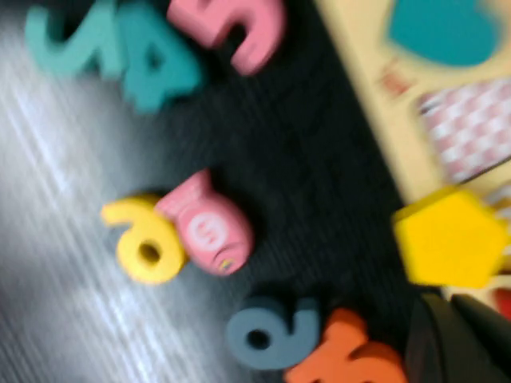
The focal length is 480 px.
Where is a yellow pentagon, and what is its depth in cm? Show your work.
Pixel: (451, 237)
Endpoints: (448, 284), (453, 187)
Apparent span = √((453 - 448)² + (284 - 187)²) = 97 px
Actual span ≈ 3.4 cm
Depth = focal length · actual span / apparent span = 480 · 3.4 / 97 = 16.8 cm
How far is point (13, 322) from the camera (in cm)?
22.6
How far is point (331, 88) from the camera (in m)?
0.171
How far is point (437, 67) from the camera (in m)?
0.158
